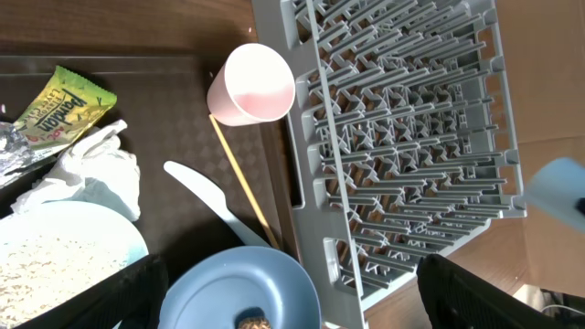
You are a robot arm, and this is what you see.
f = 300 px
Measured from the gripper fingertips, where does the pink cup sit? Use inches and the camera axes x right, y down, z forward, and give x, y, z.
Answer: -1.9, -4.4, 9.3
